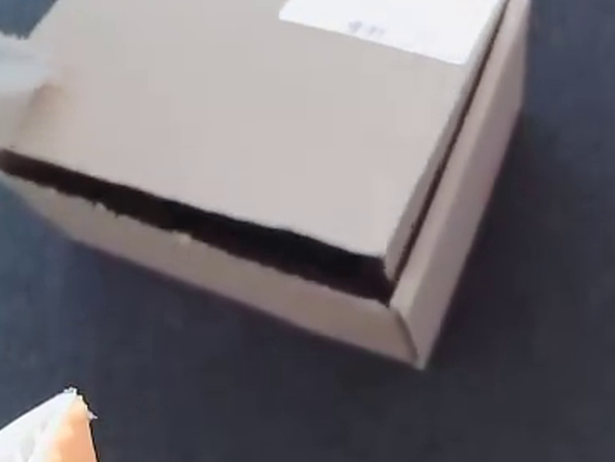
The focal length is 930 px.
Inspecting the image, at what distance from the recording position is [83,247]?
414mm

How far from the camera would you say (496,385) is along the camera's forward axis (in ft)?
1.178

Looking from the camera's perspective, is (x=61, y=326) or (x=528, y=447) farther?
(x=61, y=326)

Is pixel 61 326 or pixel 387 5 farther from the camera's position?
pixel 61 326

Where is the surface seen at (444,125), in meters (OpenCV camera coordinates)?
(0.044, -0.034, 0.296)

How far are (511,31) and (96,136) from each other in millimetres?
152

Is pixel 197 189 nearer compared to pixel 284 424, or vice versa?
pixel 197 189

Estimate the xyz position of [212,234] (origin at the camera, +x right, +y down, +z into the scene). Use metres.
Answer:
(-0.039, 0.001, 0.383)

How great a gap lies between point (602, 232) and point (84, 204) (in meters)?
0.209

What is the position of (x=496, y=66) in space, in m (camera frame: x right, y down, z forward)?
(0.065, -0.058, 0.314)

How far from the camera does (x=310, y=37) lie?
31.9 centimetres

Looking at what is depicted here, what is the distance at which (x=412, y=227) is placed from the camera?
298 millimetres

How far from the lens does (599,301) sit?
36.3 centimetres

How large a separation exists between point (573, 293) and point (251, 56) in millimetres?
161

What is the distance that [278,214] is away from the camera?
11.54 inches

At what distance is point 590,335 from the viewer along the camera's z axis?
359 mm

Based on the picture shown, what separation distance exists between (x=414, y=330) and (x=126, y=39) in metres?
0.150

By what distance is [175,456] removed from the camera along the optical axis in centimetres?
37.3

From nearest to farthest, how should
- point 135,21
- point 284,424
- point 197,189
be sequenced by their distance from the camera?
point 197,189 → point 135,21 → point 284,424

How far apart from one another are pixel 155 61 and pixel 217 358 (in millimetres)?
130

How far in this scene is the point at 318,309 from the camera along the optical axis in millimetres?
336

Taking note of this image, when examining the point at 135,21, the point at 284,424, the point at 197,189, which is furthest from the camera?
the point at 284,424

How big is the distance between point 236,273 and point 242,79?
0.070 m
